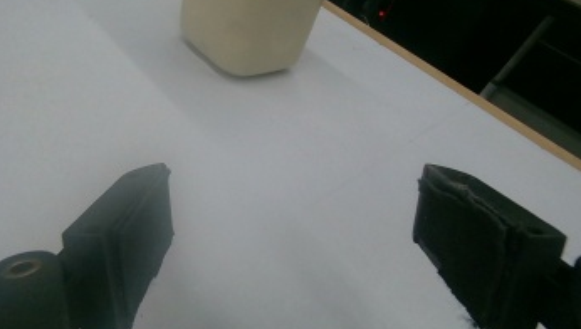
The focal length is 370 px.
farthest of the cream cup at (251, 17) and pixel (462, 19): pixel (462, 19)
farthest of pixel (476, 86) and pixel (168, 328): pixel (476, 86)
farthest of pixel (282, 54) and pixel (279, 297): pixel (282, 54)
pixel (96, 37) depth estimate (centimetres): 25.0
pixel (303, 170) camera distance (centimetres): 22.0
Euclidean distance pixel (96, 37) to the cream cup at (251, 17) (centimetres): 11.2
